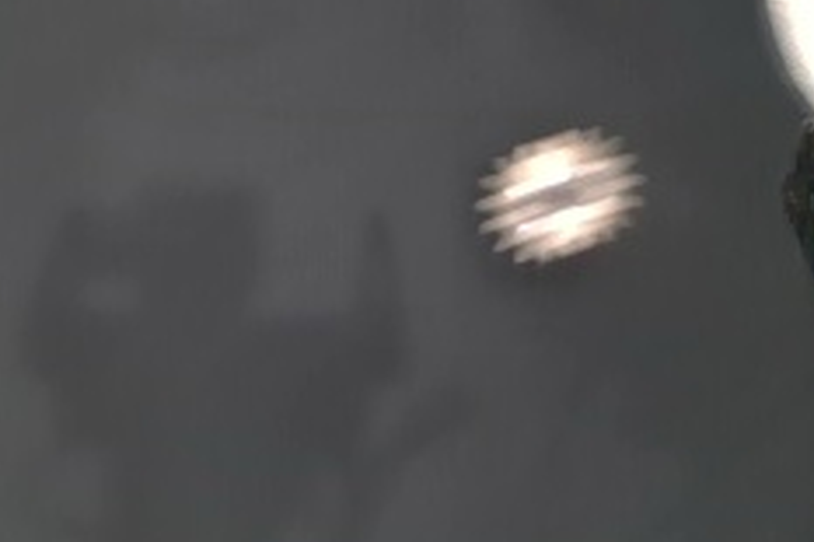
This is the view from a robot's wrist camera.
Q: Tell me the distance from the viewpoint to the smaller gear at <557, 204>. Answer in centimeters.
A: 42.2
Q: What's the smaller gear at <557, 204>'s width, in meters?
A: 0.059
